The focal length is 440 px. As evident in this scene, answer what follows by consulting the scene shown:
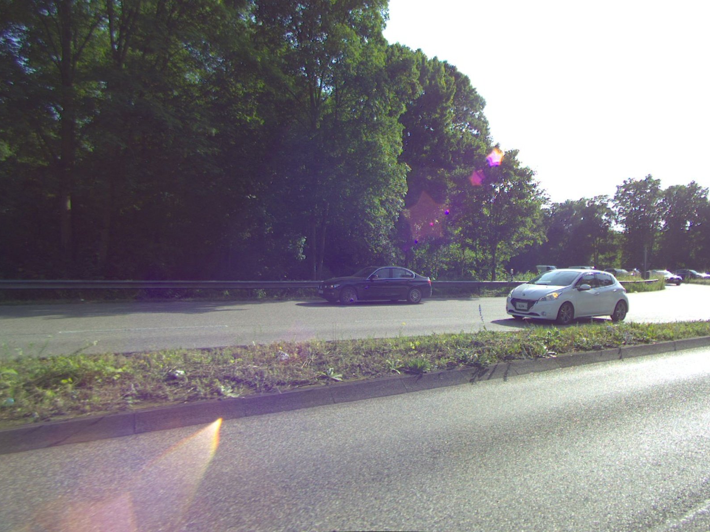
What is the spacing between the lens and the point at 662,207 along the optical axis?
6616 centimetres

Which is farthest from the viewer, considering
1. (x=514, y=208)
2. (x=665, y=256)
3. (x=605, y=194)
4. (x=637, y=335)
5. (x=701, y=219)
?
(x=605, y=194)

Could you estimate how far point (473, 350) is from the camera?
6.62 m

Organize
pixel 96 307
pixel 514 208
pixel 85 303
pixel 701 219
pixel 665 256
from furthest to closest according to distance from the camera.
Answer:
pixel 665 256, pixel 701 219, pixel 514 208, pixel 85 303, pixel 96 307

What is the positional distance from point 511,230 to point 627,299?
46.0ft

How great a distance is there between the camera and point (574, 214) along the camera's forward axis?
77337 mm

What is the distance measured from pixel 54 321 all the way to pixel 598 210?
79.5 metres

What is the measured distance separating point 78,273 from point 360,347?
17.5 meters

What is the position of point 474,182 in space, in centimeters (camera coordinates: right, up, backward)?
(795, 531, -2853)

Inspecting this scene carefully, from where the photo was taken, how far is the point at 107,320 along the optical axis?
31.7 ft

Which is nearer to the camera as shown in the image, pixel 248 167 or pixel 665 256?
pixel 248 167

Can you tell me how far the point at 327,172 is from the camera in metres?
20.0

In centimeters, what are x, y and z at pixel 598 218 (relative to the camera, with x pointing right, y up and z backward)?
(4066, 763, -7060)

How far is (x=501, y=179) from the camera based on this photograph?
27428 mm

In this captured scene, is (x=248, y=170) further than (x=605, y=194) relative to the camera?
No

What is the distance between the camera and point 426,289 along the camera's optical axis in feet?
56.5

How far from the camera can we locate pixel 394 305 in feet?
48.3

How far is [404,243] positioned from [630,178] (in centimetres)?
5639

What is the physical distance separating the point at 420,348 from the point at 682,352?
5237mm

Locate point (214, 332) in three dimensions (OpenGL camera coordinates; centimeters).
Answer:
(-255, -117, -815)

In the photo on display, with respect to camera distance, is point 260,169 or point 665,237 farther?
point 665,237

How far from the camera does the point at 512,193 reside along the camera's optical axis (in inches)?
1111

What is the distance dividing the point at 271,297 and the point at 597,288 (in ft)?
37.2
